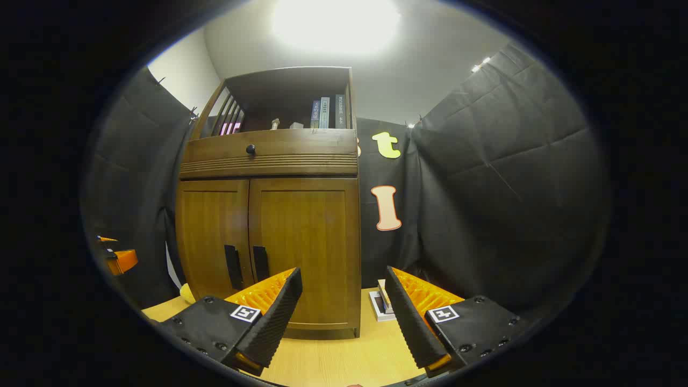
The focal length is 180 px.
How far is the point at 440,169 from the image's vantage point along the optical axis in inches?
34.53

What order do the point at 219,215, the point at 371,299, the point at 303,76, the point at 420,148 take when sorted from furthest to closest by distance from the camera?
the point at 420,148, the point at 371,299, the point at 303,76, the point at 219,215

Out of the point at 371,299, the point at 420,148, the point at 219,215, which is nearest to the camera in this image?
the point at 219,215

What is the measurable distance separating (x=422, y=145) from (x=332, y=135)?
878 mm

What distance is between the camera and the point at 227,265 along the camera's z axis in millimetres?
306

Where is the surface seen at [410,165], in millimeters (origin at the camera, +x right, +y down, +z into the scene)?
(460, -261, 1144)

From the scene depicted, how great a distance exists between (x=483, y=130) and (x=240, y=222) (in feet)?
3.190

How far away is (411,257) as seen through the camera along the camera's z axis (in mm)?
1019

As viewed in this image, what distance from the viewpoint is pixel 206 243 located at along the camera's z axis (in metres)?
0.333

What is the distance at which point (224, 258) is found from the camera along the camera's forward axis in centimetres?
33.6

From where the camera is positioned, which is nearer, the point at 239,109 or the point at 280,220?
the point at 280,220

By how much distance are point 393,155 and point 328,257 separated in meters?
1.007

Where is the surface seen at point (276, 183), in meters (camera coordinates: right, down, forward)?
(-0.162, -0.038, 0.385)

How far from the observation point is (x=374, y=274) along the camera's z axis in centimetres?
97.8

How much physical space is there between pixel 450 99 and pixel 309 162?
3.089ft

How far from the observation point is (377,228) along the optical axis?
3.343ft

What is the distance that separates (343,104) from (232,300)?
2.238 ft

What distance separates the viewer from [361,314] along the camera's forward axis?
1.901 feet

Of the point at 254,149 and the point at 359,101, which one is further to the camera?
the point at 359,101

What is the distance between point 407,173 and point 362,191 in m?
0.370

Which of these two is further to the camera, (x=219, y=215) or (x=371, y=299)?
(x=371, y=299)

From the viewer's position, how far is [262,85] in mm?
553

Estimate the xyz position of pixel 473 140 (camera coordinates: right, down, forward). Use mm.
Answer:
(600, -307, 605)
